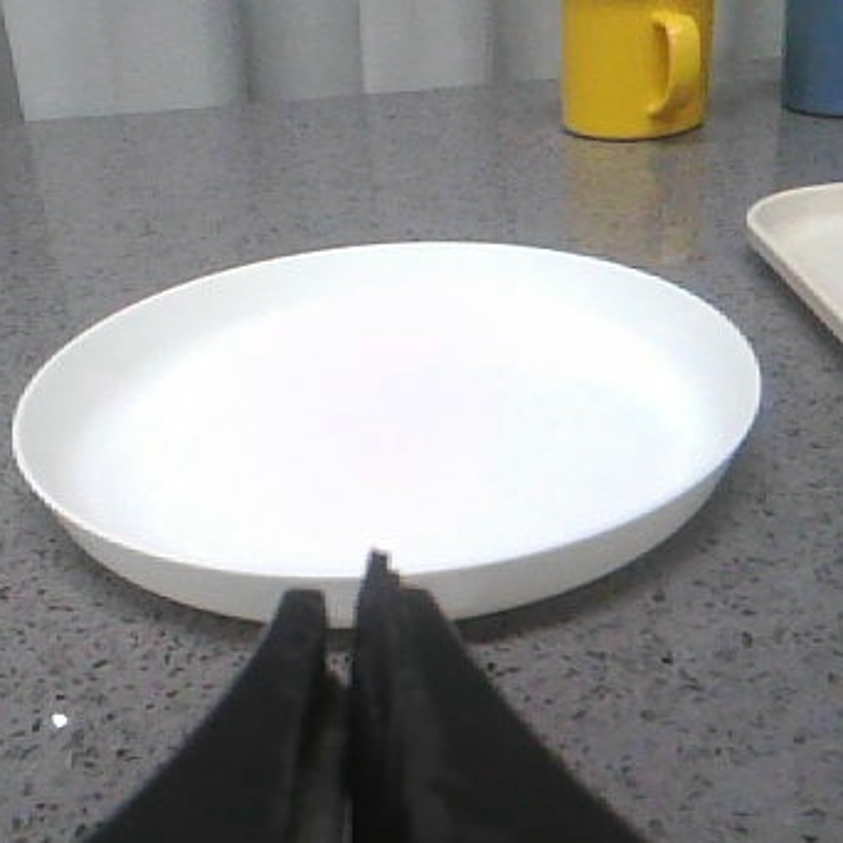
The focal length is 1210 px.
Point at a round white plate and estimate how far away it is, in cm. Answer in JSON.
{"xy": [385, 417], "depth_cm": 32.6}
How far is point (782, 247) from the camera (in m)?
0.381
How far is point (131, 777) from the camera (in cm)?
21.2
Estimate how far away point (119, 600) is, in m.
0.262
